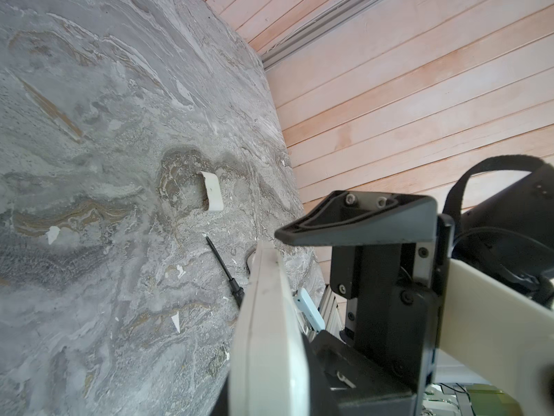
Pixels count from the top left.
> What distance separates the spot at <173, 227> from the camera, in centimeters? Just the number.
26.7
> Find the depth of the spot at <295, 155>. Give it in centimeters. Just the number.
78.9
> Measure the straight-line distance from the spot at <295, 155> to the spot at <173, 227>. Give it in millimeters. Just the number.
583
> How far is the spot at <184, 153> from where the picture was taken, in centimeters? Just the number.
31.4
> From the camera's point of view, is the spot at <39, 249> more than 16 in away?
No.
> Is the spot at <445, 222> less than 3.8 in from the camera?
No.
